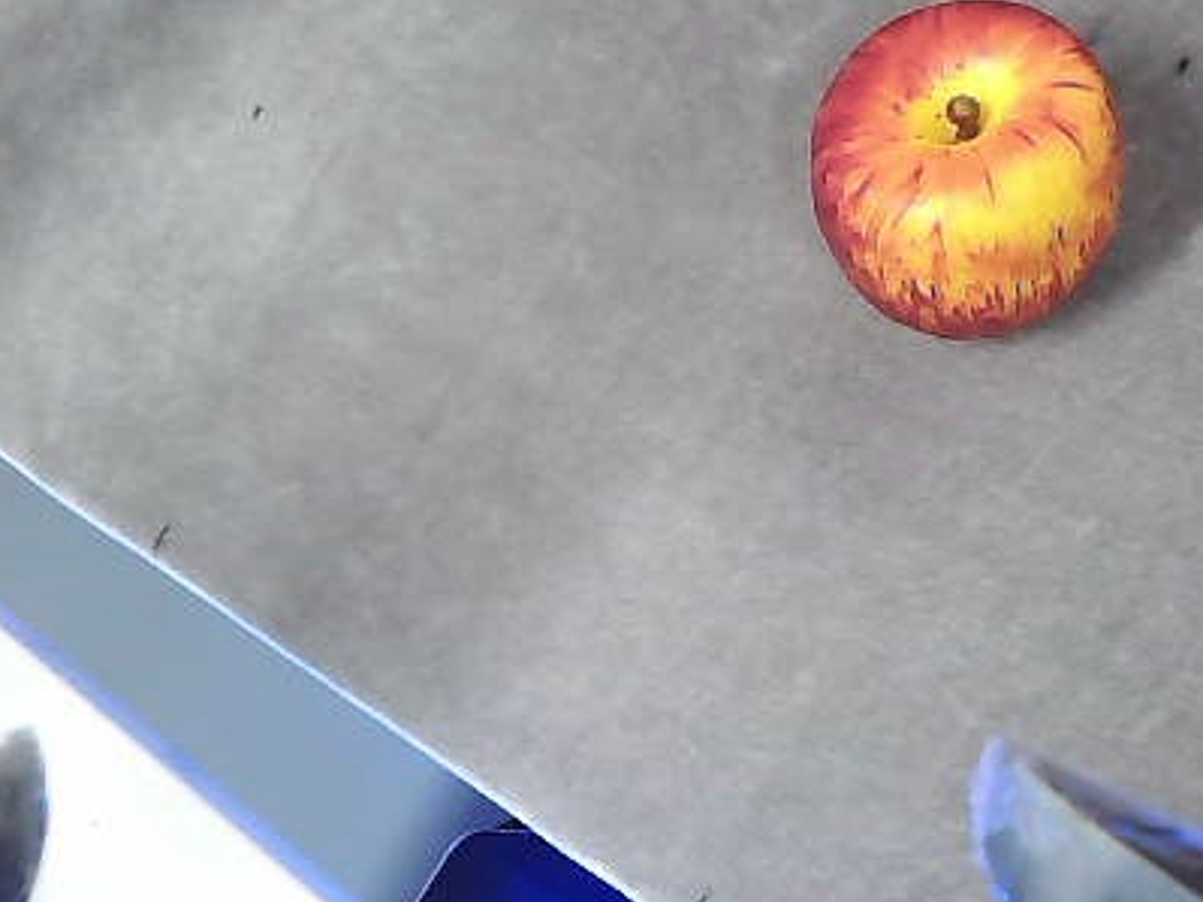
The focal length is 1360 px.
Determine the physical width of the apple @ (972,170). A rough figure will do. 3 inches
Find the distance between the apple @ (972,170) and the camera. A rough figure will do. 12 inches
